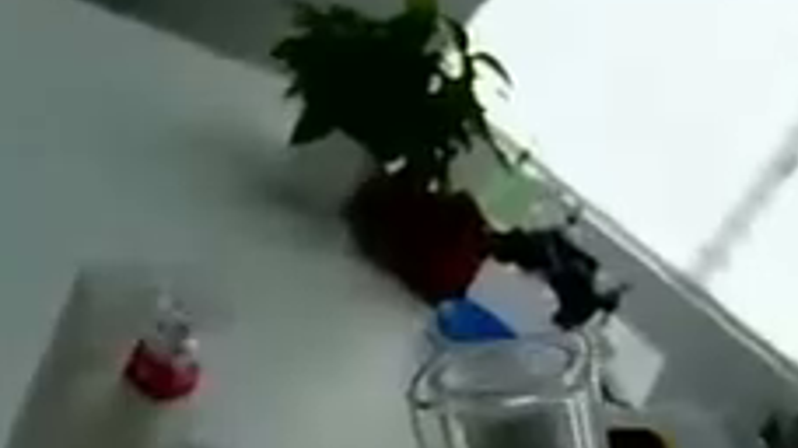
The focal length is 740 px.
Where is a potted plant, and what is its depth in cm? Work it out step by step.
Position in the image: (379, 82)
Endpoints: (331, 4), (488, 244)
Size in pixels = sqrt((488 - 331)^2 + (244 - 4)^2) = 287 px
True size ≈ 44.9 cm
Depth = focal length * true size / size in pixels = 740 * 44.9 / 287 = 115.8 cm
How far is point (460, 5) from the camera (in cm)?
250.2
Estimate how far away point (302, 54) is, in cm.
106.1
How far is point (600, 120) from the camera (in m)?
2.42
